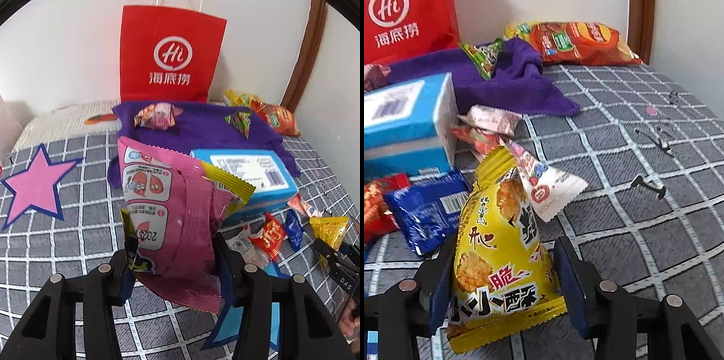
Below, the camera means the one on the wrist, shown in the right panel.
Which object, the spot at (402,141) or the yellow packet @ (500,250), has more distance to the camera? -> The farther one is the spot at (402,141).
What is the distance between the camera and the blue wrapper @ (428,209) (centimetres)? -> 13.2 centimetres, roughly.
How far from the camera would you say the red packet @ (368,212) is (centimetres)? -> Close to 12.3 centimetres.
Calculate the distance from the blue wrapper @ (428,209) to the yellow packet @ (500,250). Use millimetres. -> Looks like 76 millimetres.
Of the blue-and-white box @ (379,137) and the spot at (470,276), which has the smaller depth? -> It's the spot at (470,276).
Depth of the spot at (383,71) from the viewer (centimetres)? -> I'd say 28.1 centimetres.
